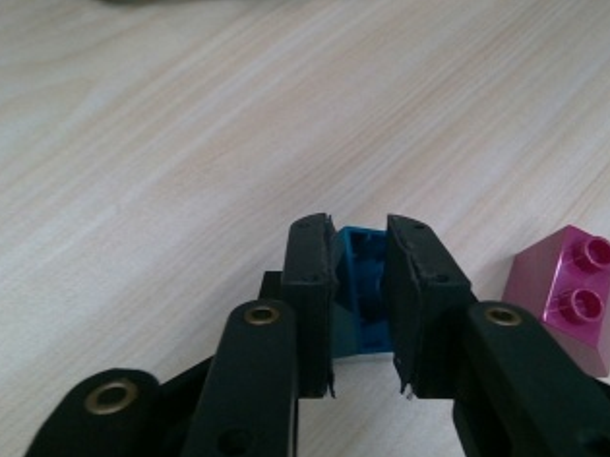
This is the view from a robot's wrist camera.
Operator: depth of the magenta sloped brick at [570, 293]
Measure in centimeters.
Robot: 10.7 centimeters
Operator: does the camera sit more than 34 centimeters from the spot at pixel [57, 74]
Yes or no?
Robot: no
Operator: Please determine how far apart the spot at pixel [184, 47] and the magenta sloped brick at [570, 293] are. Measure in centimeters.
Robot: 16.1 centimeters
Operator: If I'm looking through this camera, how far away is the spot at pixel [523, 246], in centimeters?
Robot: 14.7 centimeters
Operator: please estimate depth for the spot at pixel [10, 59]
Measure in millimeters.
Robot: 163 millimeters
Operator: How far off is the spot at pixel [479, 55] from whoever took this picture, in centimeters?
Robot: 17.9 centimeters
